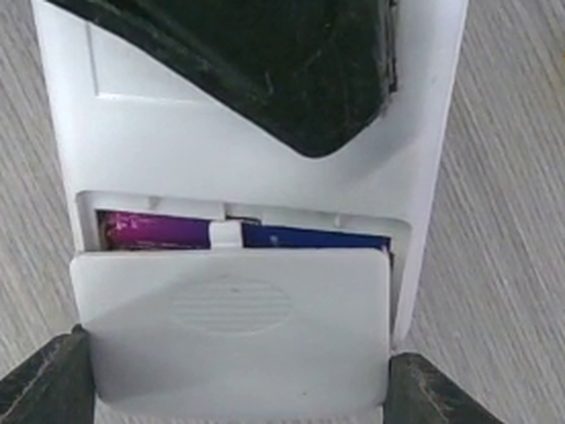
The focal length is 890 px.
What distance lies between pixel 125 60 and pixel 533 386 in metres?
0.223

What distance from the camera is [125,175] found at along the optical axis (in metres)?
0.126

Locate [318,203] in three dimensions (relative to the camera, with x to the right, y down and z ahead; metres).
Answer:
(0.005, -0.001, 0.127)

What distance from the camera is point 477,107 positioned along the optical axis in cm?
29.2

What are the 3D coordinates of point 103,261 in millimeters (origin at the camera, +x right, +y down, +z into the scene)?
(-28, 8, 135)

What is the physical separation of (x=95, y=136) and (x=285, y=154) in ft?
0.086

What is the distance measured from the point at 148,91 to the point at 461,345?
201 mm

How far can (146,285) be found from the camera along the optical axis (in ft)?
0.450

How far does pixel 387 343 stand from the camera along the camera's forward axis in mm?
143

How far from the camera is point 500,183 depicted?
29.3cm

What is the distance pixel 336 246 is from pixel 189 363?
3.1 cm

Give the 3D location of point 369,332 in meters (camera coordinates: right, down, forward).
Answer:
(0.014, 0.019, 0.142)

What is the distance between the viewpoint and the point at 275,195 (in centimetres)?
12.6

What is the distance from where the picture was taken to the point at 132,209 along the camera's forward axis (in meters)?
0.132

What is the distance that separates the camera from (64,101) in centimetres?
11.9

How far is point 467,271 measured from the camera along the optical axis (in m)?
0.293
